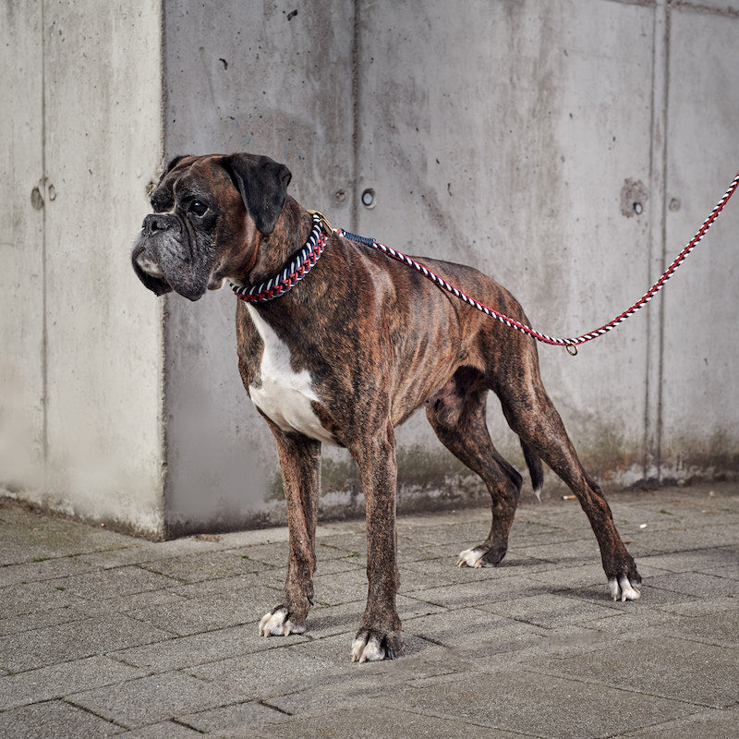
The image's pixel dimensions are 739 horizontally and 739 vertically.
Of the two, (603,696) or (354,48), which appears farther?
(354,48)

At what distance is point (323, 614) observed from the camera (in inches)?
184

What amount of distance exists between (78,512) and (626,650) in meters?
3.76

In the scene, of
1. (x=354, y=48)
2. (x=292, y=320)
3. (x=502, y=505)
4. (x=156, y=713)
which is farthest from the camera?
(x=354, y=48)

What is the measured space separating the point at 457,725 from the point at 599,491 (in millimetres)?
2158

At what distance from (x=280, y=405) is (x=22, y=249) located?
361cm

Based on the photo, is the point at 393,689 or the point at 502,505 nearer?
the point at 393,689

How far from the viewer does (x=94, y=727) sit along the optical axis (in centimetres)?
338

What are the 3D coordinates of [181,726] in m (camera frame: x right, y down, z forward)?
(-0.58, 1.10, 3.38)

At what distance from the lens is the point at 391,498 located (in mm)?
4238

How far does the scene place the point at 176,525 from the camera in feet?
20.0

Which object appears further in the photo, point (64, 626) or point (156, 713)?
point (64, 626)

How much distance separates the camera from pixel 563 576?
17.6 feet

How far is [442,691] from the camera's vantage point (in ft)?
12.1

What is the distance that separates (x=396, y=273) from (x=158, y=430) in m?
2.03

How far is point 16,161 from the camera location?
23.2 feet

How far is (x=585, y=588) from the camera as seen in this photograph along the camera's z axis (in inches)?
202

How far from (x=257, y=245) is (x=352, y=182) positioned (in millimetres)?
2765

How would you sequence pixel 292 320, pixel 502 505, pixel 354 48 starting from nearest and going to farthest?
1. pixel 292 320
2. pixel 502 505
3. pixel 354 48

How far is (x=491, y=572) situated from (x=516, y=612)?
740 mm

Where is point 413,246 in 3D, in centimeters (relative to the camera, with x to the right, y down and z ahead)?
(28, -78, 690)

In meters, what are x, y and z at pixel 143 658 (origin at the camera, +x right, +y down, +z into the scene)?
(-0.85, 1.08, 4.10)

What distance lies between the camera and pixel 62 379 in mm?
6844
